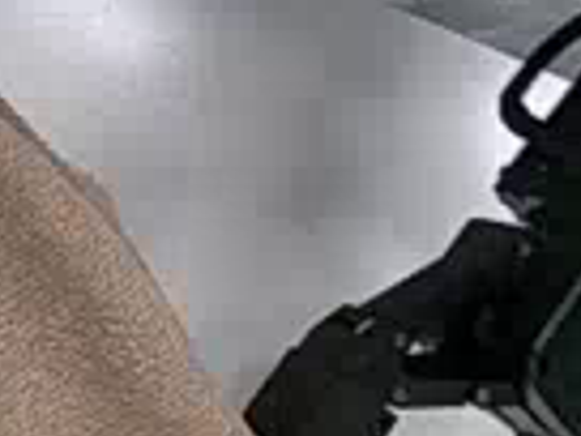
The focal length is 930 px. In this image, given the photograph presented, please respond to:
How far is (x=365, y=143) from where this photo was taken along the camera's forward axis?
1.214ft

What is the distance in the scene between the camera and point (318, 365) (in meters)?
0.255

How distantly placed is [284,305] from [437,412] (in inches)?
4.45

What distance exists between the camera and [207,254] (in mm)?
306

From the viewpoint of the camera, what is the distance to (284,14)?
1.103 ft

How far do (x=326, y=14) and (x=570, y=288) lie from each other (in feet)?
0.476

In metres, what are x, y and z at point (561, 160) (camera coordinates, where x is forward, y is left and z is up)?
(0.326, -0.088, 0.019)

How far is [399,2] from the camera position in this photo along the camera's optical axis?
1.445 metres

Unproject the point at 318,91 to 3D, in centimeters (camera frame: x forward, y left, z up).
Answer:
(35.0, -0.9, 4.6)

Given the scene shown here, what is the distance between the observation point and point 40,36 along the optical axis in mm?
256

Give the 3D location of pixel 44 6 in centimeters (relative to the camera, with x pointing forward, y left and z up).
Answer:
(25.8, 7.0, 6.0)

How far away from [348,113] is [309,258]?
0.194ft

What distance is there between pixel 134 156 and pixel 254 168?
0.053 m

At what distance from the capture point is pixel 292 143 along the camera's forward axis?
33.8cm

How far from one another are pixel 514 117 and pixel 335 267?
8.2cm

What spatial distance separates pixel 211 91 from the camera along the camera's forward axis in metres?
0.308

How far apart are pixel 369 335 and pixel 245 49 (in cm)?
11.6

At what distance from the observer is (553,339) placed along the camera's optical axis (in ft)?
0.860
